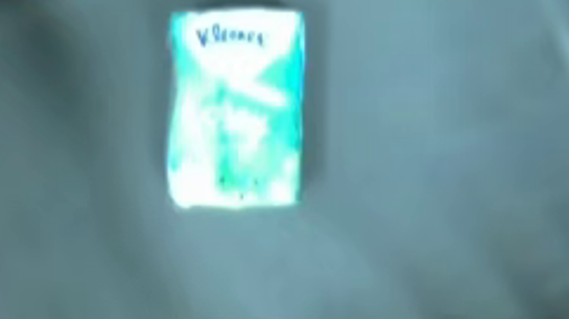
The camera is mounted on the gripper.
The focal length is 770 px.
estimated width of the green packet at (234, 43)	4.8 cm
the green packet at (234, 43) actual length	7.4 cm
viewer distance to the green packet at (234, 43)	29.0 cm
